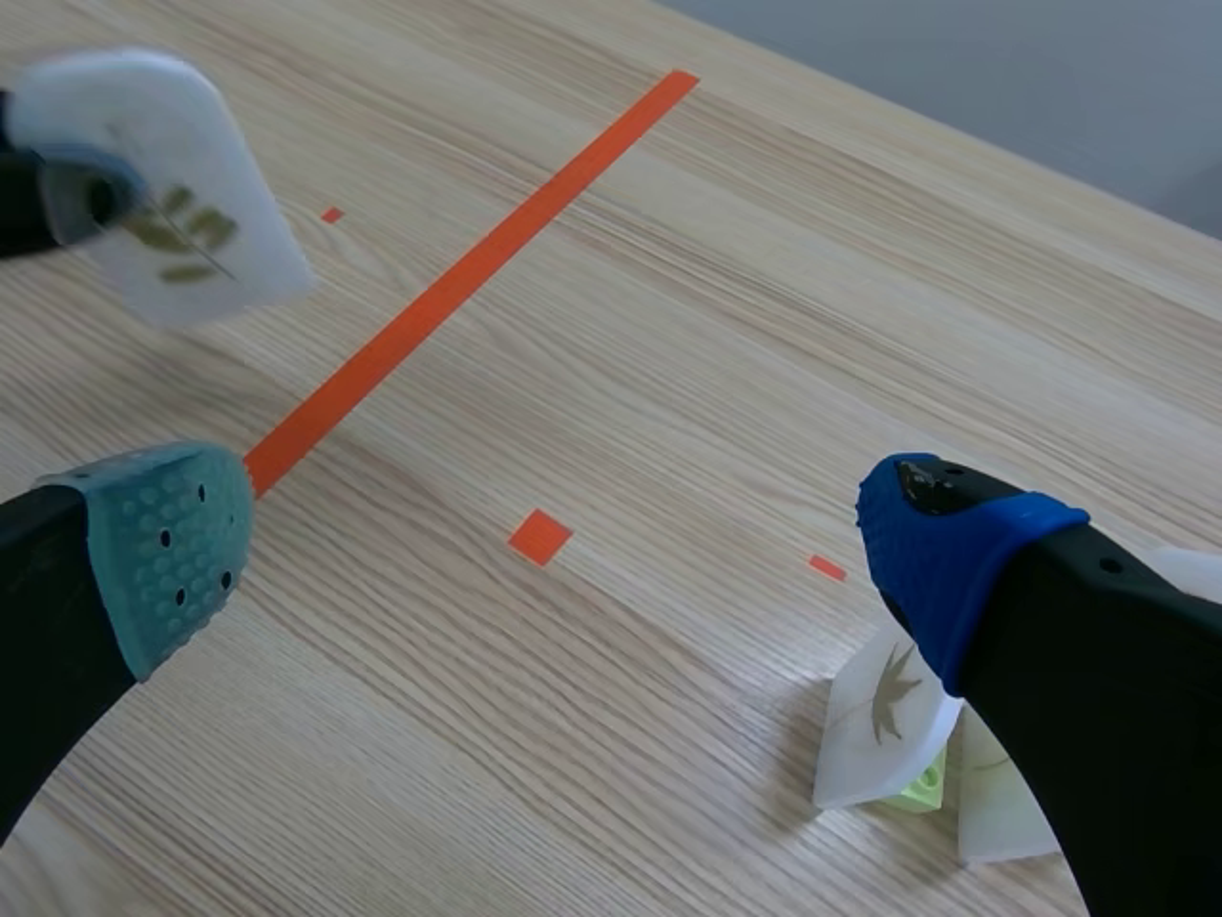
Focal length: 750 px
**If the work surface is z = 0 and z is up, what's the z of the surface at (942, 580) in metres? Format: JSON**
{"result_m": 0.203}

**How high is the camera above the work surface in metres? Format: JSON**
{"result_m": 0.288}

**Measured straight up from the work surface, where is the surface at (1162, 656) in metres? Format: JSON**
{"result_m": 0.227}

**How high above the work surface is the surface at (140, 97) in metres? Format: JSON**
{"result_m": 0.147}

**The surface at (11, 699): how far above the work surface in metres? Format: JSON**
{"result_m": 0.208}

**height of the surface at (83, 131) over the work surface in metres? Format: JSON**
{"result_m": 0.141}

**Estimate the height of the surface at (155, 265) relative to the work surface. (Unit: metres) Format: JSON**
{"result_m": 0.091}

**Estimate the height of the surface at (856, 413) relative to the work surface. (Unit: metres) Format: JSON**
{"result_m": 0.000}

